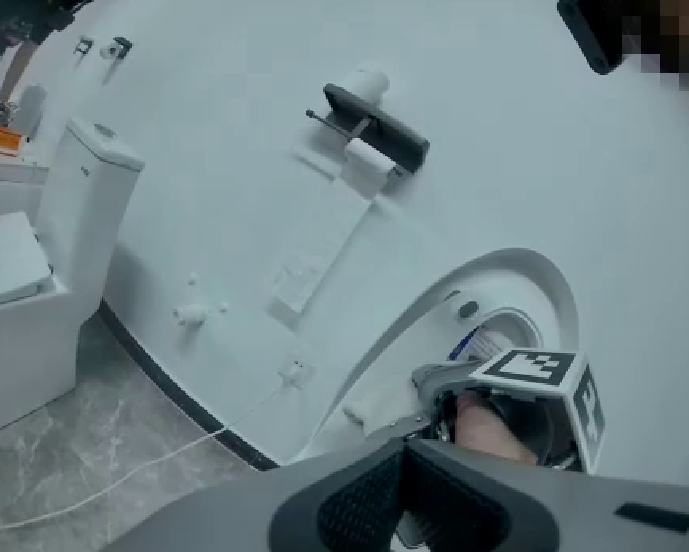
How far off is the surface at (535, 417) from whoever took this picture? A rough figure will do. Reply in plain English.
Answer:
The camera is 101 millimetres from the surface at (535, 417).
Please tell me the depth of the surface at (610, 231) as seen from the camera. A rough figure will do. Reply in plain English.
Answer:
Approximately 430 millimetres.
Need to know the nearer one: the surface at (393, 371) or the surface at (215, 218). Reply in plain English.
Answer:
Going with the surface at (393, 371).
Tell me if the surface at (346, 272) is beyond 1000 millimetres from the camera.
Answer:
no
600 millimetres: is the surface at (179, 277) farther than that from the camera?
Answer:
yes
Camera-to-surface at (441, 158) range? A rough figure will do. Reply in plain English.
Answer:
About 554 millimetres from the camera.
